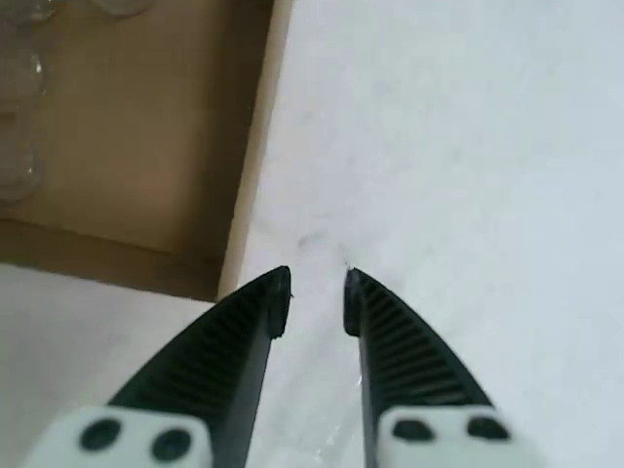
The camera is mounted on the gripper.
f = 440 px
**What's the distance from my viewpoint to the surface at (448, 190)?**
22.8 centimeters

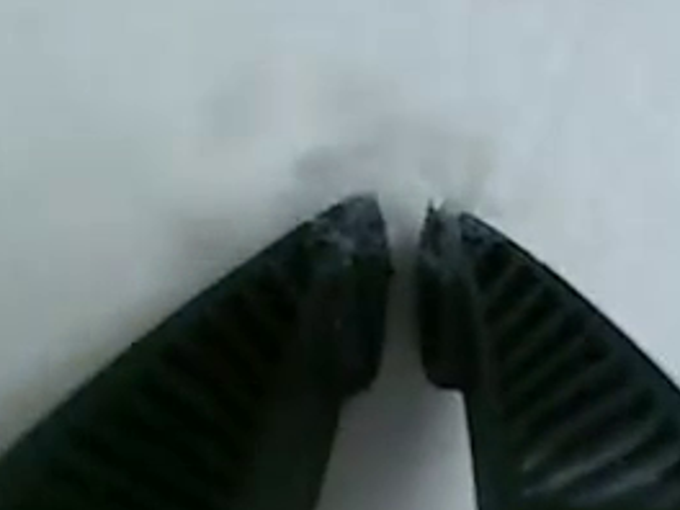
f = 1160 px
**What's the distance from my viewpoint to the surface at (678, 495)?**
9.3 centimeters

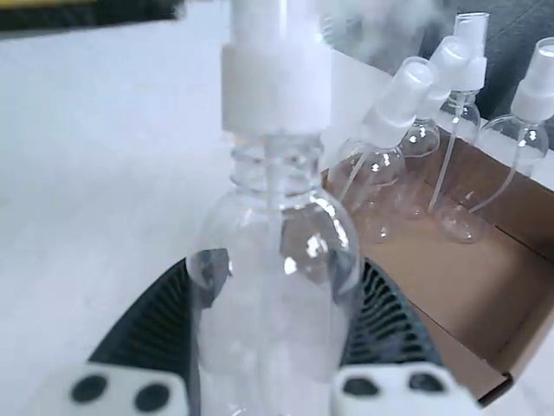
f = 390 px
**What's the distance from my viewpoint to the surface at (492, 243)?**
31.2 centimeters

